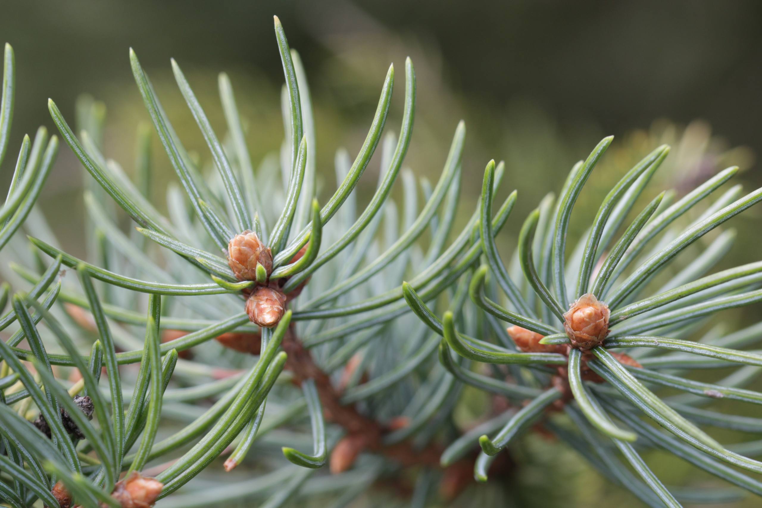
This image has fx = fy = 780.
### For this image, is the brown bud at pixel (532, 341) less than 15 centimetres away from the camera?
Yes

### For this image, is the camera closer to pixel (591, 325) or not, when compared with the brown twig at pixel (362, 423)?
Yes

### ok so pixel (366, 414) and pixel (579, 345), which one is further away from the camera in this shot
Farther: pixel (366, 414)

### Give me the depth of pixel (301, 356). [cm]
Roughly 8.7 centimetres.

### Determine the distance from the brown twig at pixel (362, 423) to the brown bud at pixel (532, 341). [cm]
Around 3.0 centimetres.

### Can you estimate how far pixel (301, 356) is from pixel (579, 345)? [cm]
The distance is about 3.1 centimetres.

